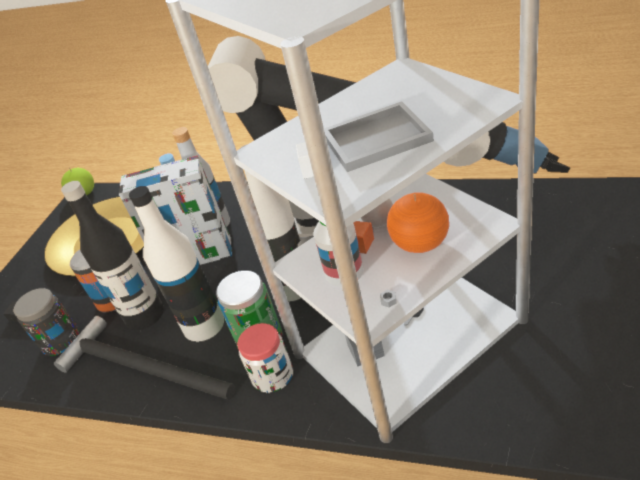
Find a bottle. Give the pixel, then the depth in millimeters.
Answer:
(114, 263), 1019 millimeters

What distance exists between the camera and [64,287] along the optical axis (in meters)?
1.257

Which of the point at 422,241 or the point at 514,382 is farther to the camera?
the point at 514,382

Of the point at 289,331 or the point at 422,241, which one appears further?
the point at 289,331

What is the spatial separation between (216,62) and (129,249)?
34.5 centimetres

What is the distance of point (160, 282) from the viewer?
38.65 inches

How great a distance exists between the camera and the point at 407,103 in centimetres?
75.6

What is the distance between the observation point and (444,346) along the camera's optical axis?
946 mm

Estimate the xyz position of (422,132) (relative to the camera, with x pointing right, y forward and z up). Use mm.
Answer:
(115, 691, 121)

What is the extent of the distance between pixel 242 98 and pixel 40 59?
476.8cm

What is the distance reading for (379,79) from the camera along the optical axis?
81.7cm

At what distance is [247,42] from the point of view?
1.019 meters

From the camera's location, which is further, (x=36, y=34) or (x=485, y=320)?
(x=36, y=34)

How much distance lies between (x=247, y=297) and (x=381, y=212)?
247 millimetres

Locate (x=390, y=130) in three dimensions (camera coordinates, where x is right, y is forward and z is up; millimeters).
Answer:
(82, 712, 127)

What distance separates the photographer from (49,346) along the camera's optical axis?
1.090 meters

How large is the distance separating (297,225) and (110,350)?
41.1 centimetres

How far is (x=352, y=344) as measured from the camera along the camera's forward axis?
926mm
